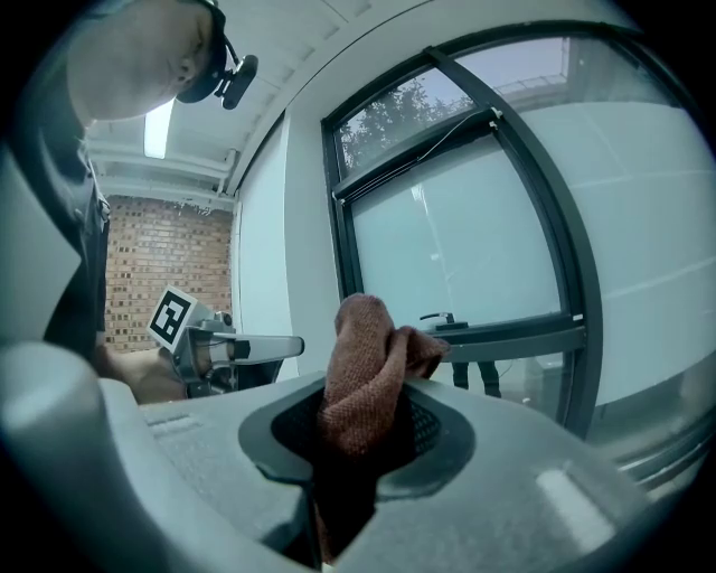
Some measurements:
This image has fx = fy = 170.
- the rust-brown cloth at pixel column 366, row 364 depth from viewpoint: 7.6 cm
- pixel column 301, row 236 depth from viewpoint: 72.3 cm
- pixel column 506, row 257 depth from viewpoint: 47.4 cm
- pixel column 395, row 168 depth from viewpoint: 70.0 cm
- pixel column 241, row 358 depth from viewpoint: 16.0 cm
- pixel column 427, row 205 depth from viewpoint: 64.3 cm
